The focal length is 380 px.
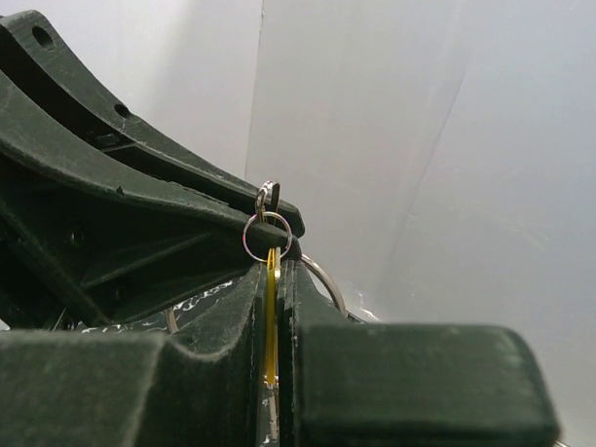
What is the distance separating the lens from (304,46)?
743 millimetres

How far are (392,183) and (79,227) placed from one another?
2.043ft

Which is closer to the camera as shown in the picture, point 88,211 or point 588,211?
point 88,211

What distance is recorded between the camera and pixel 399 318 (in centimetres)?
74.4

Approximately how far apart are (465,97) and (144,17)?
0.52 meters

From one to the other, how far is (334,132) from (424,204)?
0.727 feet

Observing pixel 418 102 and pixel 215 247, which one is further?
pixel 418 102

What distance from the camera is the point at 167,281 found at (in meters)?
0.15

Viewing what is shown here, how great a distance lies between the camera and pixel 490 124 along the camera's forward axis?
576 millimetres

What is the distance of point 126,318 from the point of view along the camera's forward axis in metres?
0.14

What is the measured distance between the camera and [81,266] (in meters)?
0.13

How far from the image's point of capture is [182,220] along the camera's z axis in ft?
0.44

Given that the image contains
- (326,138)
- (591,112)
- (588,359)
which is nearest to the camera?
(591,112)

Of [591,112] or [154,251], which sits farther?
[591,112]

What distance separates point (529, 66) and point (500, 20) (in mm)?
78

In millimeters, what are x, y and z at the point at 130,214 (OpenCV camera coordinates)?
(-57, -3, 130)

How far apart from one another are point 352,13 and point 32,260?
68.9cm

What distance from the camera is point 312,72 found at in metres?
0.75

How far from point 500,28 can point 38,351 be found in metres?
0.66

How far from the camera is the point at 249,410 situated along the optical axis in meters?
0.08

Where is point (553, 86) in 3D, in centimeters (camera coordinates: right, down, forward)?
(34.8, -18.7, 51.5)

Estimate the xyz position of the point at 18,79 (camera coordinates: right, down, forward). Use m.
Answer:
(-0.087, -0.045, 0.117)

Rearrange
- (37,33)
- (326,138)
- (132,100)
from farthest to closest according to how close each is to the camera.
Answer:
1. (326,138)
2. (132,100)
3. (37,33)
